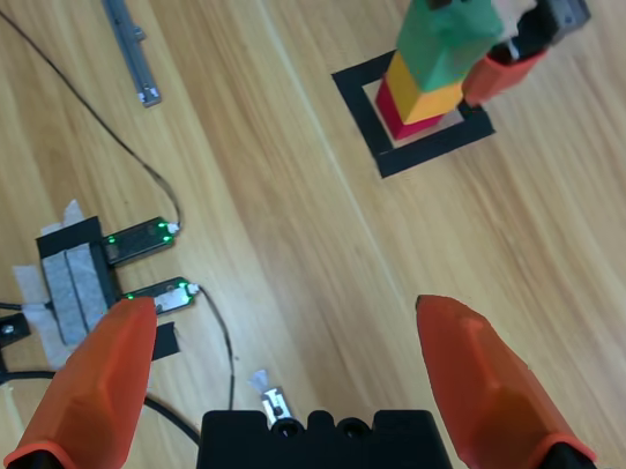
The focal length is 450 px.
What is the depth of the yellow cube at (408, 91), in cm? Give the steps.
Real span ≈ 5.2 cm
Edges: (385, 79), (448, 111)
Span in the image = √((448 − 385)² + (111 − 79)²) = 71 px
Depth = focal length × real span / span in the image = 450 × 5.2 / 71 = 33.0 cm
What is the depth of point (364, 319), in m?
0.356
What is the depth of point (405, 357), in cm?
35.1
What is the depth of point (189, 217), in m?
0.373
